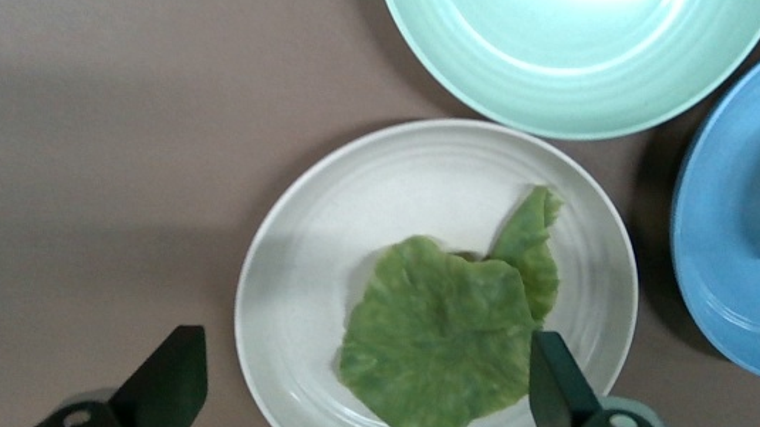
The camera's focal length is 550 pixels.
**Question:** left or right to line up w/ the blue plate seen at (740, 271)?
**Answer:** Right.

**Question:** How much distance separates the camera from the blue plate seen at (740, 271)?
**Answer:** Maybe 12.1 inches.

